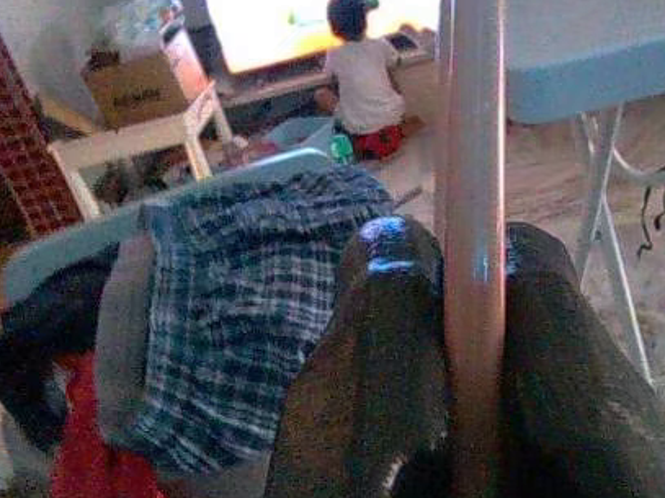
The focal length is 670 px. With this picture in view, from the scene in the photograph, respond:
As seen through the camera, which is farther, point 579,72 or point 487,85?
point 579,72

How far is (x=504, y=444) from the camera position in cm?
6.4

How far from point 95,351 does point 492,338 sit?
0.408 meters

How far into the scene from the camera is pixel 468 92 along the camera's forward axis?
7.4 centimetres

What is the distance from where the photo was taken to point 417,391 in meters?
0.061

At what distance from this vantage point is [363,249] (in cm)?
8.4

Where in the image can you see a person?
(365,79)

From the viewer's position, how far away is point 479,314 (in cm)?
6.7

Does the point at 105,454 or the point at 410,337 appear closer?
the point at 410,337

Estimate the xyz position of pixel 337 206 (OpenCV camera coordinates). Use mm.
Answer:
(5, -34, 524)

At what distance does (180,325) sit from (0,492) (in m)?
0.813

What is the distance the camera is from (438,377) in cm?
6.3

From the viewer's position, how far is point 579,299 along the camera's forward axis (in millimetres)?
72

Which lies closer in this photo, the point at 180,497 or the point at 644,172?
the point at 180,497

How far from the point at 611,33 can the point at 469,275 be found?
46.4 centimetres

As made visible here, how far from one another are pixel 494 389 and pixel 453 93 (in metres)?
0.034

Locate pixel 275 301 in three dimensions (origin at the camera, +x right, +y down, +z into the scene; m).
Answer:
(-0.036, 0.033, 0.434)

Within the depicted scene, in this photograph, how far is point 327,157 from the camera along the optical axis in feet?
2.422
